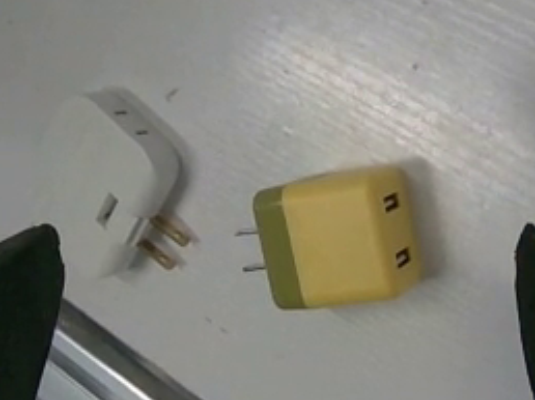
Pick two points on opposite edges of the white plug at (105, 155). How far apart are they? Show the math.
Actual size ≈ 7.1 cm
Endpoints: (97, 92), (121, 271)
Size in the image = √((121 - 97)² + (271 - 92)²) = 181 px
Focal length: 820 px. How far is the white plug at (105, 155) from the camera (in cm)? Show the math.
Distance = focal length · actual size / size in the image = 820 · 7.1 / 181 = 32.2 cm
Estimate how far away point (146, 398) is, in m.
0.340
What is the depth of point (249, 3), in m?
0.288
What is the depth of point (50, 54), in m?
0.341
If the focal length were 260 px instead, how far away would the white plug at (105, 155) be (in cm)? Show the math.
Distance = focal length · actual size / size in the image = 260 · 7.1 / 181 = 10.2 cm
